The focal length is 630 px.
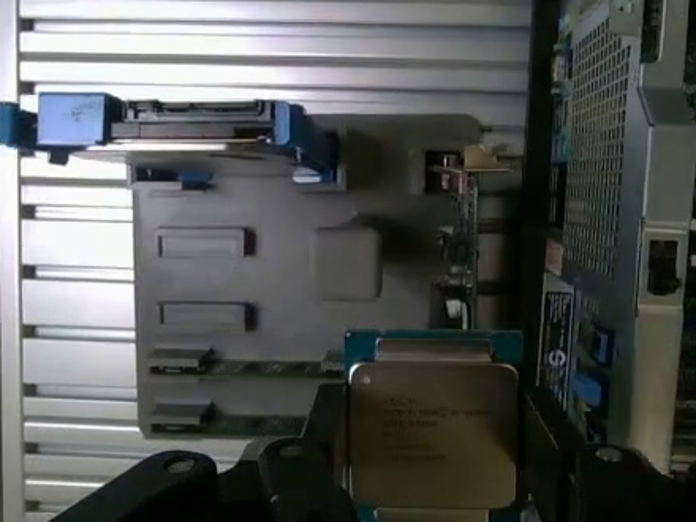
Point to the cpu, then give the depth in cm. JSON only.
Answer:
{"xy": [435, 431], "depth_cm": 14.5}

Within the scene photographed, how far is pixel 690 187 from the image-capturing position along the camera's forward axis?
0.683ft

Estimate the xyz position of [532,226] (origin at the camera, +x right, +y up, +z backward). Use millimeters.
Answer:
(111, 21, -370)

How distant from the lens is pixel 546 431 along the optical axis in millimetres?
126

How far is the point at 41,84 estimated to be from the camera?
1.334ft

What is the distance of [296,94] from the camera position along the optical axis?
39.0 centimetres

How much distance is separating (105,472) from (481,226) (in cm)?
29.8

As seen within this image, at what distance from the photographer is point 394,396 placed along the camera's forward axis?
5.74 inches

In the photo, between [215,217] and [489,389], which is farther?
[215,217]

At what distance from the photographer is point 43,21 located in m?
0.40

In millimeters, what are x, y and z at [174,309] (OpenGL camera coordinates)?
(-108, -30, -397)

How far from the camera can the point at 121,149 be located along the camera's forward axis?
0.25 metres

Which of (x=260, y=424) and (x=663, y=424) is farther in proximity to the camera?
(x=260, y=424)

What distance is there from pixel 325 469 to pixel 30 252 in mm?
375

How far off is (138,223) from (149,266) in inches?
1.10

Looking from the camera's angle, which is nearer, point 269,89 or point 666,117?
point 666,117

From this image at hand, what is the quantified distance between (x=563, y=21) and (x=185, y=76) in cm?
23.2

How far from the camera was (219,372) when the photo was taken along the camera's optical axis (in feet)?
1.28
